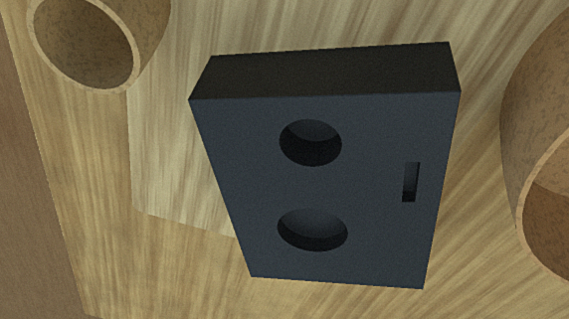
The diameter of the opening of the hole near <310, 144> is 3.4 centimetres.
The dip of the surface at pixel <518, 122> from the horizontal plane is 86°.
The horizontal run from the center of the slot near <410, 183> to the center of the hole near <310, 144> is 6.0 centimetres.
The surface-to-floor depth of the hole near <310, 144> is 2.2 centimetres.
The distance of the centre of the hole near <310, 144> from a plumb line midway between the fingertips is 3.3 centimetres.
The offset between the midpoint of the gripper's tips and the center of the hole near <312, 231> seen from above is 10.8 centimetres.
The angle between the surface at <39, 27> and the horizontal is 89°.
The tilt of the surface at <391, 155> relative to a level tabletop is 0°.
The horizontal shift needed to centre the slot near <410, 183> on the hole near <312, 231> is 7.6 centimetres.
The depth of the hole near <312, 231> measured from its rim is 1.2 centimetres.
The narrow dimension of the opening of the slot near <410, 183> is 0.8 centimetres.
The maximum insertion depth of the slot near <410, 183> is 0.9 centimetres.
